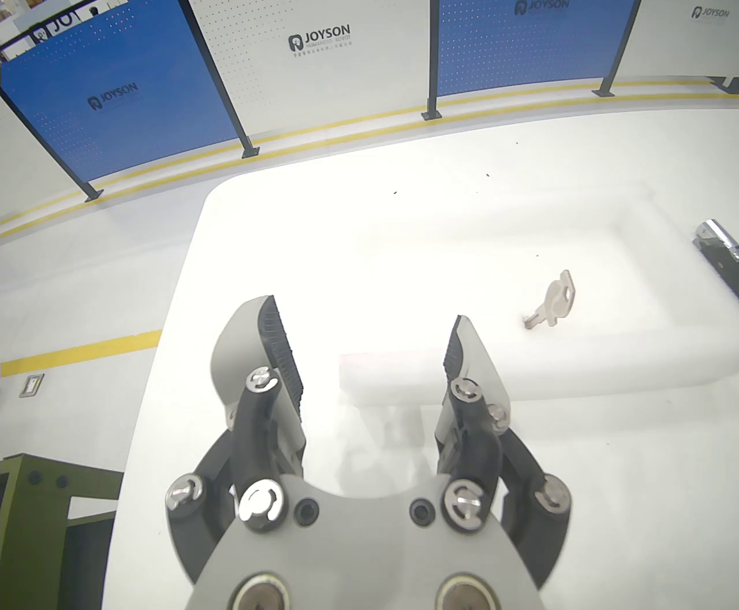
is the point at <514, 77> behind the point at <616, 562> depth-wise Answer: Yes.
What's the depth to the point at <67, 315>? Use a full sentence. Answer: Measured from the camera, the point at <67, 315> is 141.8 cm away.
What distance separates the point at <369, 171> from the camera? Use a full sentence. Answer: The depth of the point at <369, 171> is 33.9 cm.
